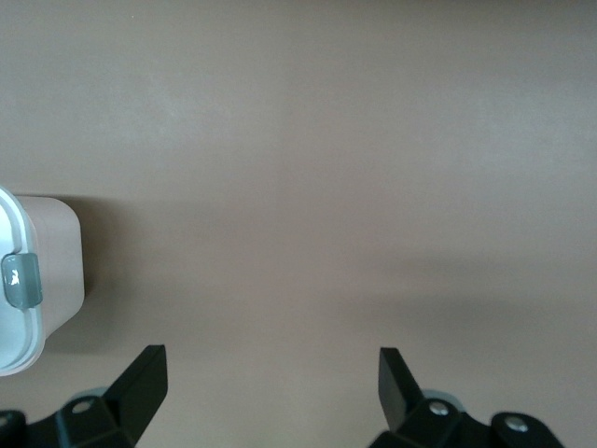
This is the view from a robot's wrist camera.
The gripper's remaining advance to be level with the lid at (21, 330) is 26 cm.
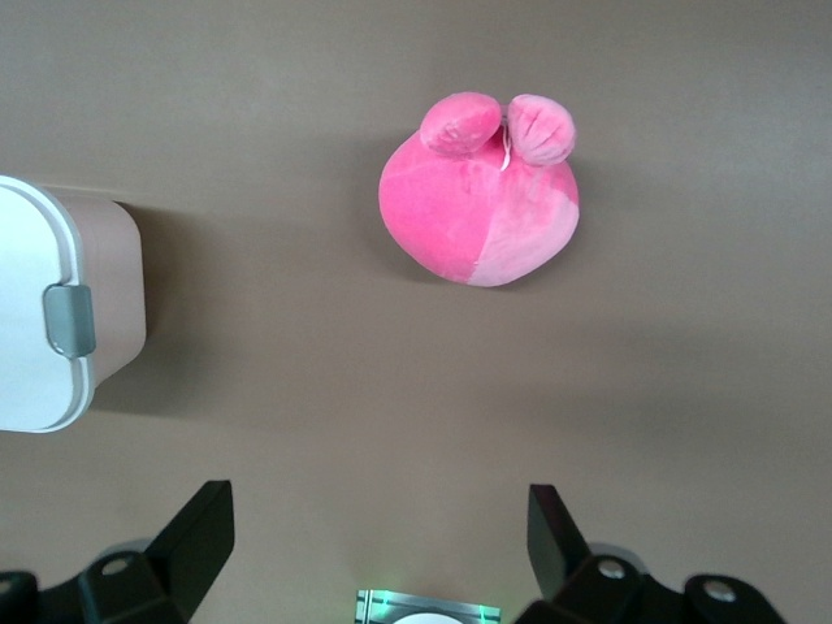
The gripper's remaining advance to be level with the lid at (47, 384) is 29 cm.
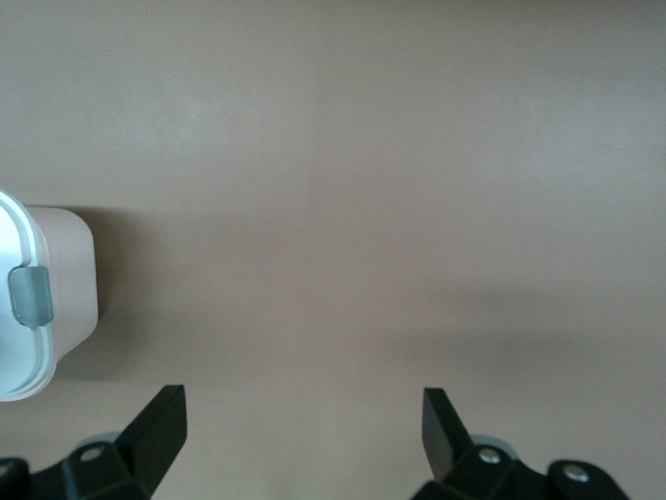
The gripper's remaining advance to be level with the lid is 26 cm.
